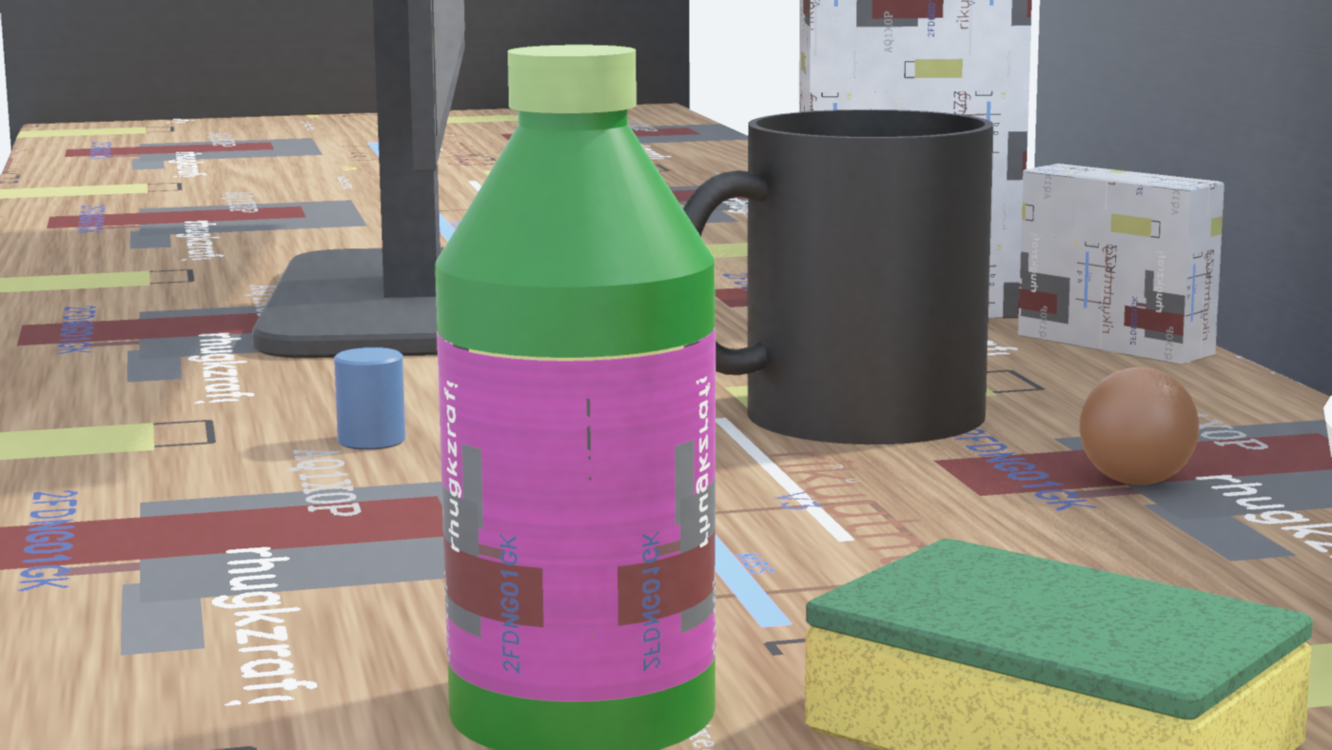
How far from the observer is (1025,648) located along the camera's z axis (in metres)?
0.497

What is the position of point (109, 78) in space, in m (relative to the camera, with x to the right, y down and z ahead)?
(-0.457, -0.244, 1.797)

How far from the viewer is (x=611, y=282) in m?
0.495

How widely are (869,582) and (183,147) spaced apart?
3.919 ft

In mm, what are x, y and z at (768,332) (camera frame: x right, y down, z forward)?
(38, -16, 809)

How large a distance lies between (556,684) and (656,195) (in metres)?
0.117

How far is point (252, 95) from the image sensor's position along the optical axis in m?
1.826

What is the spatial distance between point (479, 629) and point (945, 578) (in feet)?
0.384

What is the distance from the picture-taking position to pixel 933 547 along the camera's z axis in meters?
0.570

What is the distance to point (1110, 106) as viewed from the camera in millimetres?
1852

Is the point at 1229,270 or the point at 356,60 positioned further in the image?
the point at 356,60

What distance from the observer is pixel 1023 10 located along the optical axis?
0.980 meters

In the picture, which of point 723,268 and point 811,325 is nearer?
point 811,325

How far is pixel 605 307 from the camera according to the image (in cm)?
49.5

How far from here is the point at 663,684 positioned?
522 millimetres

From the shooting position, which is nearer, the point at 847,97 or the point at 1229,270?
the point at 847,97

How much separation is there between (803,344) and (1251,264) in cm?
92.0
